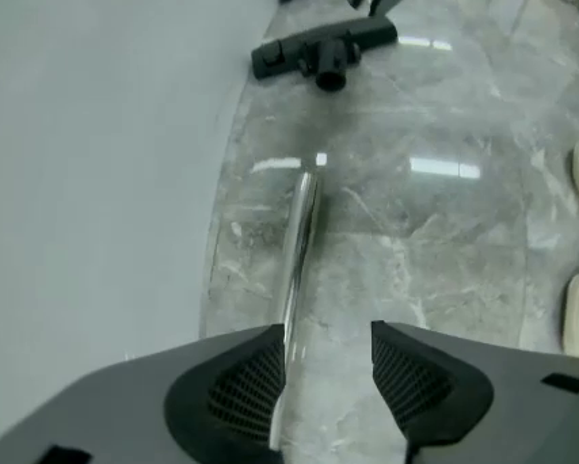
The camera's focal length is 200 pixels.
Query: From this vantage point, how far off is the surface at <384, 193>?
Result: 22.5 cm
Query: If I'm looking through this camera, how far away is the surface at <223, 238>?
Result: 30.1 cm
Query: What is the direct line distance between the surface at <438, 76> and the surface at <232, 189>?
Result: 36.5 cm
